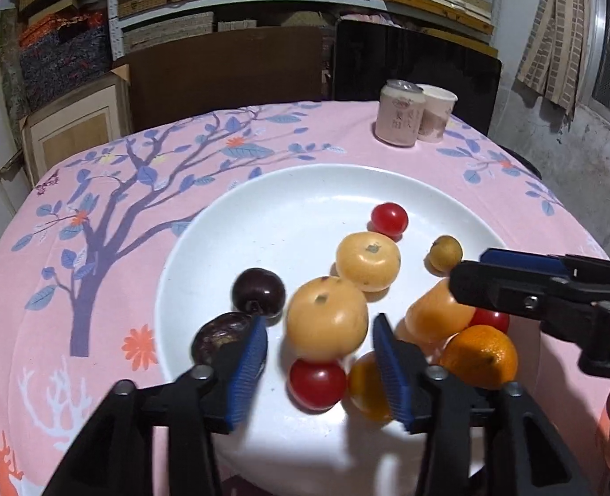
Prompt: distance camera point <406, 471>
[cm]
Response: Around 9.7 centimetres.

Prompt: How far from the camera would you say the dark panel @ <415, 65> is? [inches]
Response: Depth: 37.9 inches.

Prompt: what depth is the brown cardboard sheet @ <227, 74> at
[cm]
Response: Looks like 92.7 centimetres.

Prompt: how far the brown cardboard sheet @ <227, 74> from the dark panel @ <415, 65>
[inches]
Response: Around 32.4 inches, point to point.

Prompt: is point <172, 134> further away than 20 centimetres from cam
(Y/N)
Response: Y

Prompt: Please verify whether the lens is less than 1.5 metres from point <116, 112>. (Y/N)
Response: Y

